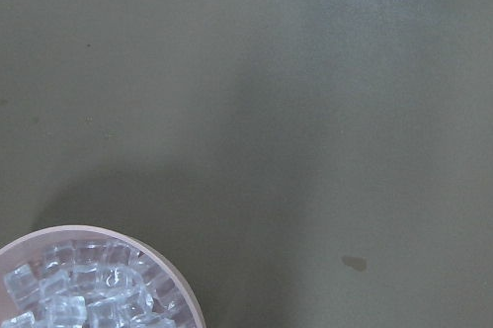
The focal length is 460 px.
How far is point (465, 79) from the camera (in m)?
0.407
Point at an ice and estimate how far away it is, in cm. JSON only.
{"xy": [21, 284], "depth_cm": 36.3}
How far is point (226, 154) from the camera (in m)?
0.424
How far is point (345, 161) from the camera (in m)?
0.411
